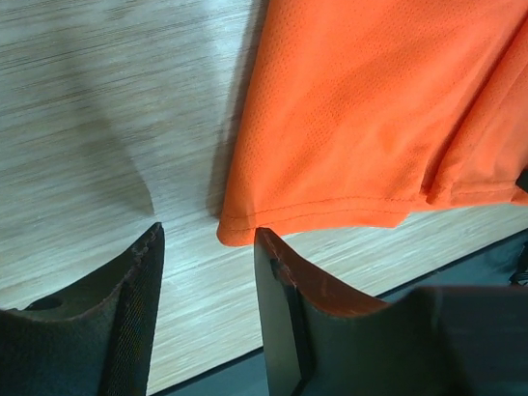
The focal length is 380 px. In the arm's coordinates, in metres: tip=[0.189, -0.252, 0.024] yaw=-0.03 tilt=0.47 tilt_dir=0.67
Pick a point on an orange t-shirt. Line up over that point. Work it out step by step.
Orange t-shirt: at (385, 113)
Spot straight below the gripper: (197, 211)
Gap right in the image ≈ 0.086 m
Gap up in the image ≈ 0.035 m
Image right, in the arm's axes = (cos(yaw), sin(yaw)) = (cos(-0.03), sin(-0.03)) = (1.000, -0.030)
Image up, in the arm's axes = (-sin(yaw), cos(yaw)) = (0.030, 1.000)
Move = gap right * image right + gap up * image up = 0.086 * (1.000, -0.030) + 0.035 * (0.030, 1.000) = (0.087, 0.032) m
New position = tip + move = (0.189, -0.252) + (0.087, 0.032) = (0.276, -0.220) m
Distance to move = sqrt(0.087^2 + 0.032^2) = 0.093 m
Already lined up (within 0.02 m)? 0.093 >= 0.02, so no
